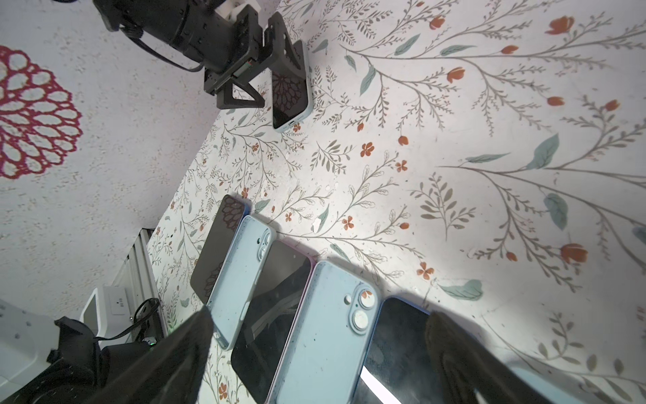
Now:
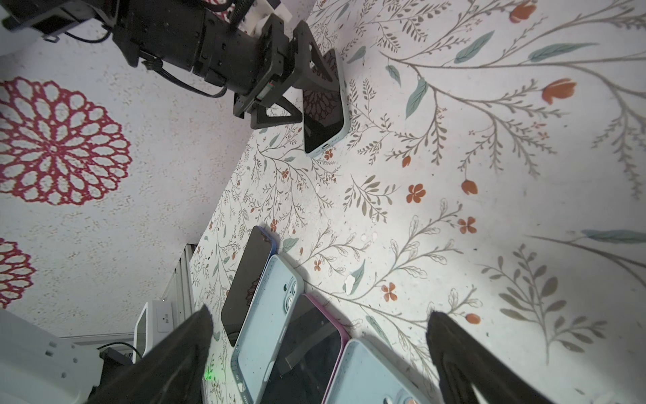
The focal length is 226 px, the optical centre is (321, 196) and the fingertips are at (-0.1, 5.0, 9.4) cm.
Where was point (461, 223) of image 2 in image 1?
[398, 165]
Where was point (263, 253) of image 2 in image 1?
[234, 221]
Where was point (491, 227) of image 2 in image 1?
[416, 164]
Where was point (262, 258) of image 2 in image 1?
[233, 224]
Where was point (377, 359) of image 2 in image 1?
[340, 268]
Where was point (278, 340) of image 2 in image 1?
[254, 283]
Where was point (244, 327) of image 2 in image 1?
[217, 285]
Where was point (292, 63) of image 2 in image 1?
[269, 48]
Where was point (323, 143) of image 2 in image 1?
[291, 119]
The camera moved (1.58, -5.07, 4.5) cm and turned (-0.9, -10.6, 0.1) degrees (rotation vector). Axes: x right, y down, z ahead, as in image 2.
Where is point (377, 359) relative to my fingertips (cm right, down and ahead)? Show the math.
Same point in image 1: (340, 268)
Lens distortion: small
Corrected for the turn = (340, 268) rotated by (0.9, 10.6, -0.1) degrees = (383, 266)
Parallax in y = 266 - 359 = -93 px
Pixels from centre = 266 - 196 = 70 px
Depth = (focal length · move down - pixels from centre · move ahead) / parallax = (226 · (-5.07) - 70 · 4.5) / (-93) = (-1145.82 - 315) / (-93) = -1460.82 / (-93) = 15.7 cm
Right of the camera ≈ 3.9 cm
Down from the camera ≈ 10.6 cm
From the fingertips = (right, down, depth) - fingertips = (3.9, 10.6, 15.7) - (-0.1, 5.0, 9.4) = (4.0, 5.6, 6.3) cm
Between the fingers? no
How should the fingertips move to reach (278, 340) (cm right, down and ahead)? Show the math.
Same point in image 1: (254, 283)
Lens distortion: small
Corrected for the turn = (254, 283) rotated by (0.9, 10.6, -0.1) degrees = (298, 276)
Parallax in y = 276 - 340 = -64 px
Pixels from centre = 276 - 196 = 80 px
Depth = (focal length · move down - pixels from centre · move ahead) / parallax = (226 · (-5.07) - 80 · 4.5) / (-64) = (-1145.82 - 360) / (-64) = -1505.82 / (-64) = 23.5 cm
Right of the camera ≈ -4.4 cm
Down from the camera ≈ 14.0 cm
From the fingertips = (right, down, depth) - fingertips = (-4.4, 14.0, 23.5) - (-0.1, 5.0, 9.4) = (-4.3, 9.0, 14.1) cm
Between the fingers? no
